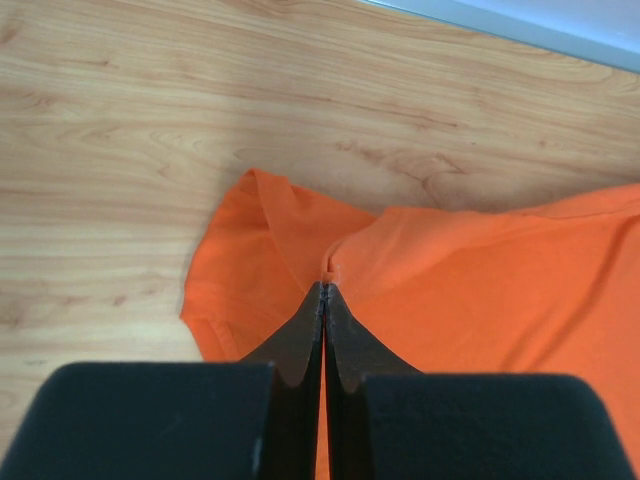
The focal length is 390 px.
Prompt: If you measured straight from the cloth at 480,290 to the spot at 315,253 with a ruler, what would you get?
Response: Somewhere around 17.2 centimetres.

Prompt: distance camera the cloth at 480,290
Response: That's 37.0 centimetres.

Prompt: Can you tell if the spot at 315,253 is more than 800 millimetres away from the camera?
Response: no

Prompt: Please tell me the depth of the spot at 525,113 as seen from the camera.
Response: Estimated at 39.1 centimetres.

